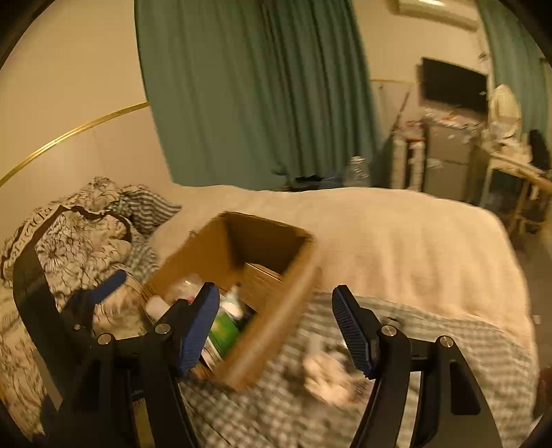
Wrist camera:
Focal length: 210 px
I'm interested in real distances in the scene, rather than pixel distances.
The spot at (x=280, y=167) and the spot at (x=249, y=240) sit about 176.8 cm from each other.
Seen from the camera, the spot at (x=249, y=240) lies at a depth of 44.9 cm.
The z-distance from the camera to the spot at (x=311, y=254) is 33.7 cm.
In this image, the depth of the spot at (x=186, y=223) is roughly 67.5 cm.
